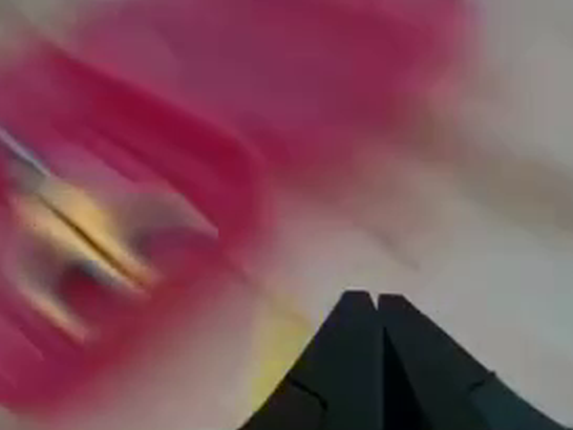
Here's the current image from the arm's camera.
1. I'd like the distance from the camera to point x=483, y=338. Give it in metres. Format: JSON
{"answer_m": 0.243}
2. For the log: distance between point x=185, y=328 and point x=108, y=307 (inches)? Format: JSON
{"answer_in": 1.3}
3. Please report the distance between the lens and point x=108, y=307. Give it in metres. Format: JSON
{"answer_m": 0.277}
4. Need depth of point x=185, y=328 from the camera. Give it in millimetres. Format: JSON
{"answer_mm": 278}
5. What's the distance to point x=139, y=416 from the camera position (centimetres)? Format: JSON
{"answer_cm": 25.3}
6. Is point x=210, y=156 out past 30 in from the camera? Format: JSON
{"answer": false}
